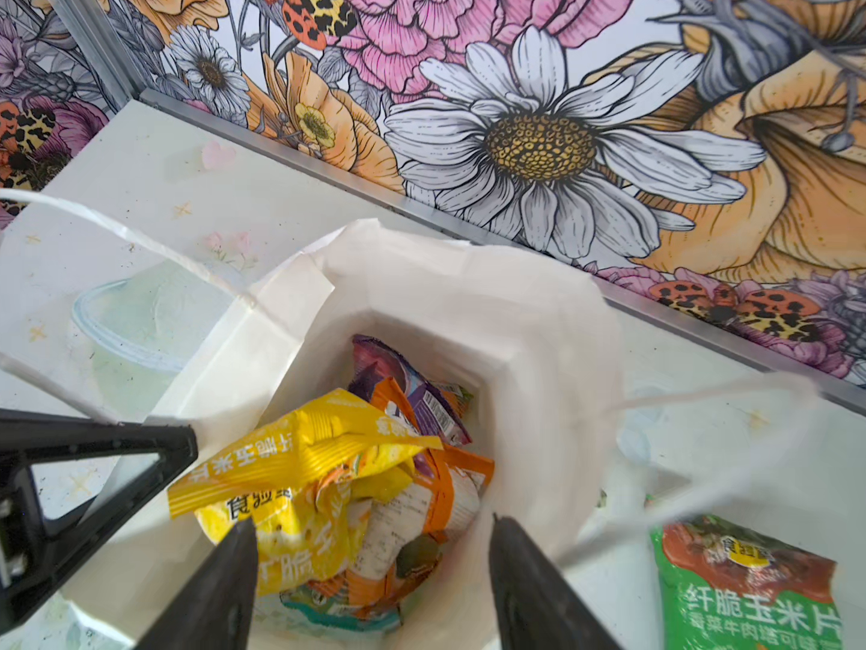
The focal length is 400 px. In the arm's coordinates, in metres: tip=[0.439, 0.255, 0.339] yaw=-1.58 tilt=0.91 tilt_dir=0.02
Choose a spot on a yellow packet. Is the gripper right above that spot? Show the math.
Yellow packet: at (331, 458)
Where the gripper would land: (380, 525)
Offset right in the picture ≈ -0.021 m
Offset up in the picture ≈ 0.028 m
Picture right, in the arm's axes = (cos(yaw), sin(yaw)) = (cos(-1.58), sin(-1.58)) = (-0.009, -1.000)
Picture up, in the arm's axes = (-sin(yaw), cos(yaw)) = (1.000, -0.009)
Move = offset right · picture right + offset up · picture up = -0.021 · (-0.009, -1.000) + 0.028 · (1.000, -0.009) = (0.028, 0.021) m
Target = tip + move = (0.439, 0.255) + (0.028, 0.021) = (0.467, 0.276) m
Distance to move = √(0.028² + 0.021²) = 0.035 m
Lined up (within 0.02 m)? 0.035 ≥ 0.02, so no
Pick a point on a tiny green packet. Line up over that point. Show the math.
Tiny green packet: at (743, 585)
Where the gripper would land: (380, 525)
Offset right in the picture ≈ 0.282 m
Offset up in the picture ≈ -0.045 m
Picture right, in the arm's axes = (cos(yaw), sin(yaw)) = (cos(-1.58), sin(-1.58)) = (-0.009, -1.000)
Picture up, in the arm's axes = (-sin(yaw), cos(yaw)) = (1.000, -0.009)
Move = offset right · picture right + offset up · picture up = 0.282 · (-0.009, -1.000) + (-0.045) · (1.000, -0.009) = (-0.048, -0.282) m
Target = tip + move = (0.439, 0.255) + (-0.048, -0.282) = (0.391, -0.027) m
Distance to move = √((-0.048)² + (-0.282)²) = 0.286 m
Already lined up (within 0.02 m)? 0.286 ≥ 0.02, so no
